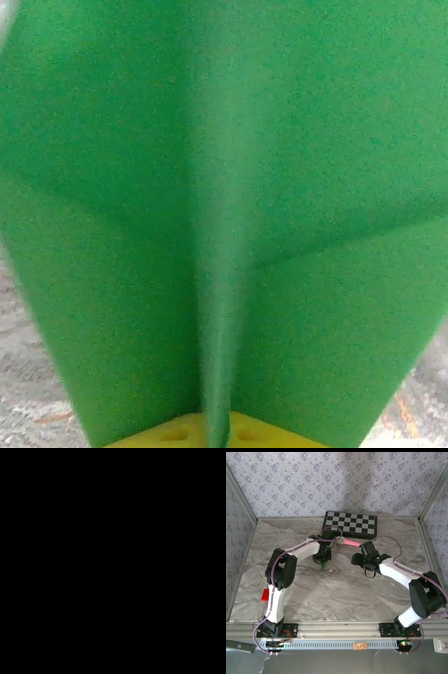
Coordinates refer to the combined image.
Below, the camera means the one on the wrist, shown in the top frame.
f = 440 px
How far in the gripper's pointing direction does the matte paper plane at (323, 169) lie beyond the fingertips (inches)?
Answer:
1.0in
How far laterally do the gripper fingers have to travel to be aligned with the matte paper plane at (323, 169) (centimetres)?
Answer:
2.4cm right
